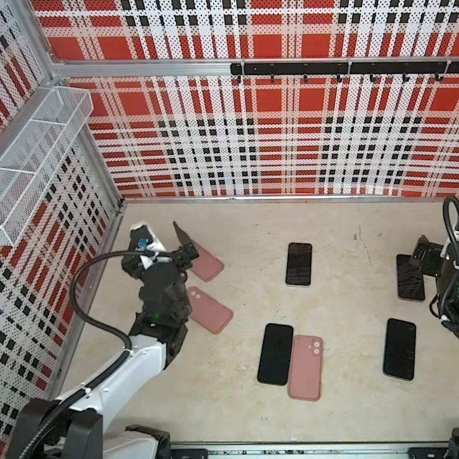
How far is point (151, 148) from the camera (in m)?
1.126
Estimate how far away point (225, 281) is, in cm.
105.0
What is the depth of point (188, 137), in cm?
110.3
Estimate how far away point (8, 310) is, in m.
0.786
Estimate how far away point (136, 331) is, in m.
0.624
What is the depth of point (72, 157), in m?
1.043
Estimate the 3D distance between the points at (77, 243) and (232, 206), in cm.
46.8
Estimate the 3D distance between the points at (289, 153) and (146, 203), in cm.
51.7
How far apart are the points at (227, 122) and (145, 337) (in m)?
0.668
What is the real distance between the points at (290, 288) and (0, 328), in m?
0.654
